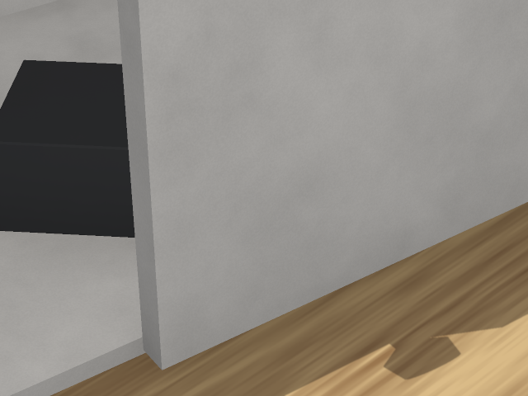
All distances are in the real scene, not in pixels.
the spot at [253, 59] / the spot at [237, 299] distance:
10.4 cm
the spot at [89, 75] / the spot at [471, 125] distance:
17.0 cm
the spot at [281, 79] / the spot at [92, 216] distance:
13.0 cm
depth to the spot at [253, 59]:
43.6 cm
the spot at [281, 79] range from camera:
44.9 cm
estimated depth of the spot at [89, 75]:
56.6 cm
